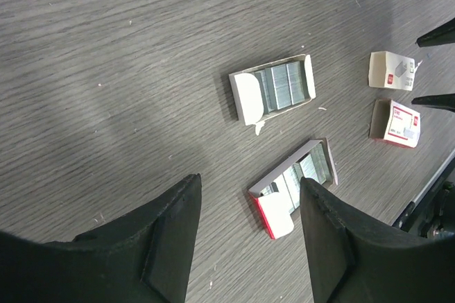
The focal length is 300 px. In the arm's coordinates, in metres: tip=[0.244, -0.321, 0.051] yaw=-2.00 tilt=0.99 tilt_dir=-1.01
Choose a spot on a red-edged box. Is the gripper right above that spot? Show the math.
Red-edged box: pixel (396, 119)
Where the gripper would land: (210, 171)
Gap right in the image ≈ 0.189 m
Gap up in the image ≈ 0.030 m
Image right, in the arm's axes = (cos(yaw), sin(yaw)) = (cos(-2.00), sin(-2.00)) = (-0.416, -0.909)
Image up, in the arm's axes = (-sin(yaw), cos(yaw)) = (0.909, -0.416)
Move = gap right * image right + gap up * image up = 0.189 * (-0.416, -0.909) + 0.030 * (0.909, -0.416) = (-0.051, -0.184) m
Goal = tip + move = (0.244, -0.321) + (-0.051, -0.184) = (0.193, -0.505) m
Distance to move = sqrt((-0.051)^2 + (-0.184)^2) = 0.191 m
Lined up (within 0.02 m)? 0.191 >= 0.02, so no
